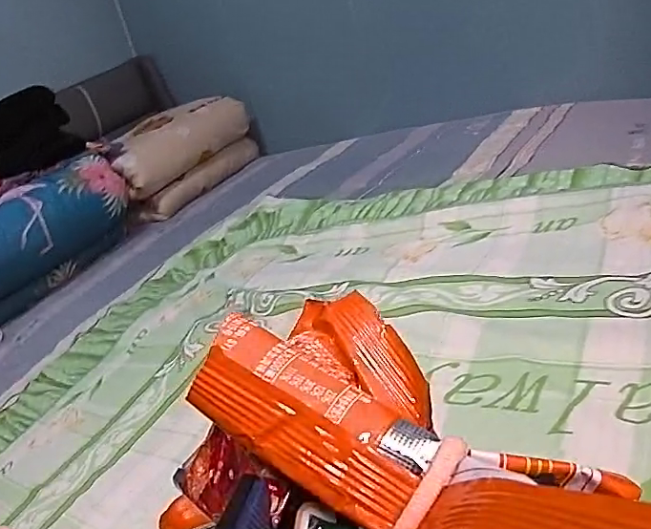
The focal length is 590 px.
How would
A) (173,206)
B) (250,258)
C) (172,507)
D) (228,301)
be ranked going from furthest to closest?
(173,206)
(250,258)
(228,301)
(172,507)

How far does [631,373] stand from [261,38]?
6.523 ft

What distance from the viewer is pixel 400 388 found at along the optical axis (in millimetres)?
133

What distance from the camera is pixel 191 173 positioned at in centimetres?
207.4

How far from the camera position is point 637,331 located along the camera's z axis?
539 millimetres

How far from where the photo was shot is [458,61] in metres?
1.719

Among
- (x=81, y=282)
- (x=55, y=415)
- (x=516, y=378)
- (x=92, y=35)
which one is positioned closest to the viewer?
(x=516, y=378)

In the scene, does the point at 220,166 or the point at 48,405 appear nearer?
the point at 48,405

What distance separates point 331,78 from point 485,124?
661mm

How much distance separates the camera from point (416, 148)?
5.290 feet

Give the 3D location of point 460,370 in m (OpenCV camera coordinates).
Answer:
(0.142, 0.111, 0.600)

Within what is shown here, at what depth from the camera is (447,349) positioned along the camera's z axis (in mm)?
640

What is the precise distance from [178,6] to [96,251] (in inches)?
46.49

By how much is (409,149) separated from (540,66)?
46.1cm

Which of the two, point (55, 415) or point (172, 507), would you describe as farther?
point (55, 415)

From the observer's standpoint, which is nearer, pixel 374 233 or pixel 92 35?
pixel 374 233

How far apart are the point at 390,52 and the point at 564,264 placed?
133.2cm

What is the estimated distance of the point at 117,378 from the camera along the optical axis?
932 millimetres

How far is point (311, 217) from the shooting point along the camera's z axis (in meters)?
1.238

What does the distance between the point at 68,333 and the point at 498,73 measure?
1.382 meters

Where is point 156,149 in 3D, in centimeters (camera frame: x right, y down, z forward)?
(-59.1, -40.5, 196.1)

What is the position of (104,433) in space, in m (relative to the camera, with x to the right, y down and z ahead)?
(-0.327, 0.234, 0.787)

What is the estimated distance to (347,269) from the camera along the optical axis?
952 mm
